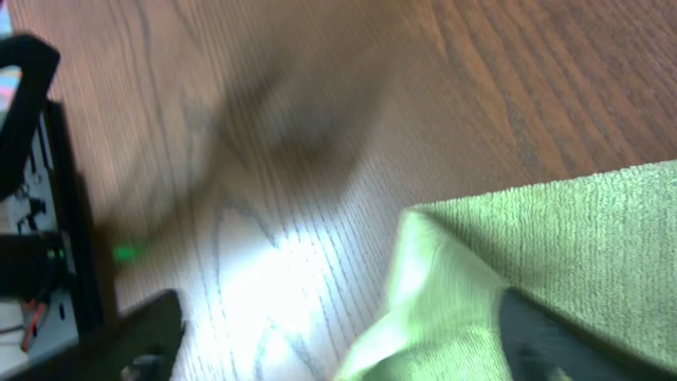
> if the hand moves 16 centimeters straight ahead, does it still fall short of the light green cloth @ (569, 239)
no
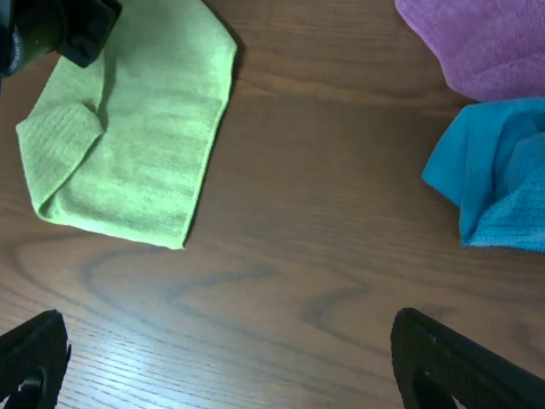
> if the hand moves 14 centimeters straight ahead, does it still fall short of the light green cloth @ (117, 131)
yes
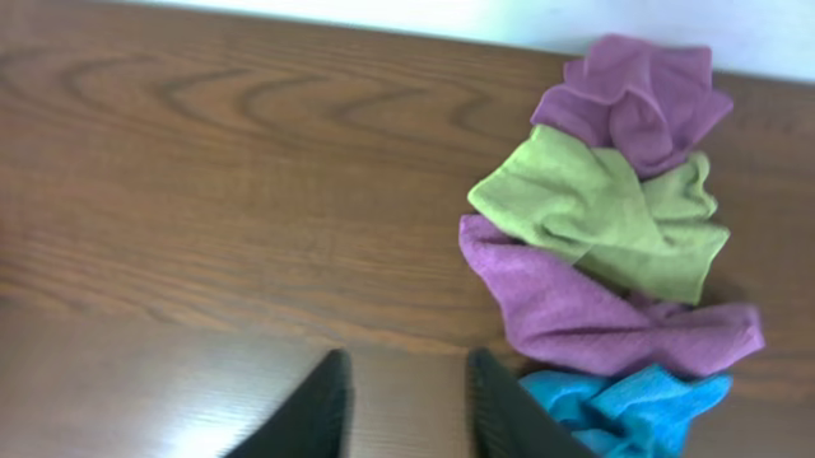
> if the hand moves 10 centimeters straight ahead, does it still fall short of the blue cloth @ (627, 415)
yes
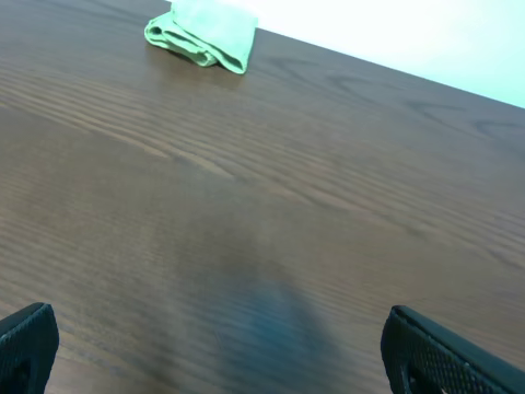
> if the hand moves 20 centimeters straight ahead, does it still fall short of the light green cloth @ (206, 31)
yes
